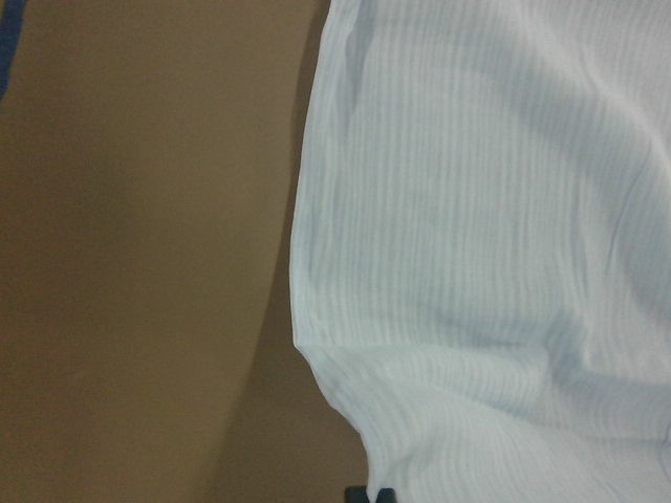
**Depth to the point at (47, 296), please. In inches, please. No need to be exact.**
9in

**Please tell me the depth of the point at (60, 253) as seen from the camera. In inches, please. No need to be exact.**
9in

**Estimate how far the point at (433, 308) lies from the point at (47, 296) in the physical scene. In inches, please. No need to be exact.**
7in

